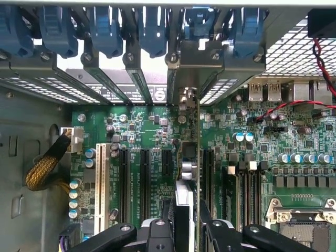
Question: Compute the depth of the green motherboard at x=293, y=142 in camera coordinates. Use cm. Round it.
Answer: 21

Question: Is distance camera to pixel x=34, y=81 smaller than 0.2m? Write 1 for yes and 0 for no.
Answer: 1

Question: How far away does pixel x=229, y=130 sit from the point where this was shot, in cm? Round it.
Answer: 21

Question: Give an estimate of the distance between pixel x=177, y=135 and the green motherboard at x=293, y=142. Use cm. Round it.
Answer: 12

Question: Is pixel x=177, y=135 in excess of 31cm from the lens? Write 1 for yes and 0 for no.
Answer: 0

